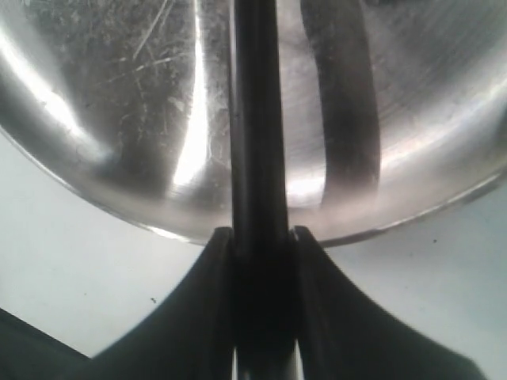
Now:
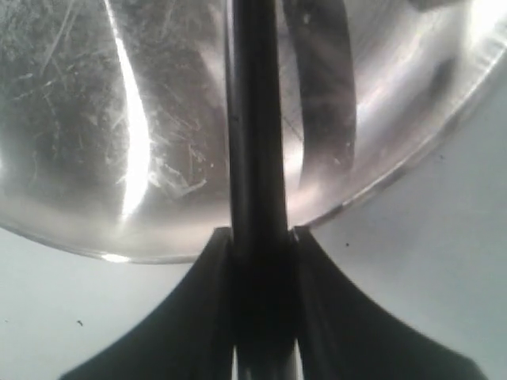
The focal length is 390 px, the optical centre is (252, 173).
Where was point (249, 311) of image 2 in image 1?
moved
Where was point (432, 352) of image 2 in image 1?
on the gripper
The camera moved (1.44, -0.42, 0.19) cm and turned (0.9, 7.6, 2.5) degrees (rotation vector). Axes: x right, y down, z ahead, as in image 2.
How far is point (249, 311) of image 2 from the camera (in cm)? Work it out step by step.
Same point in image 1: it moved, so can't triangulate
Depth by eye ≈ 10.0 cm
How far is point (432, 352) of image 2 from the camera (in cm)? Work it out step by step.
Same point in image 1: it moves with the camera, so can't triangulate
Depth by eye ≈ 6.3 cm
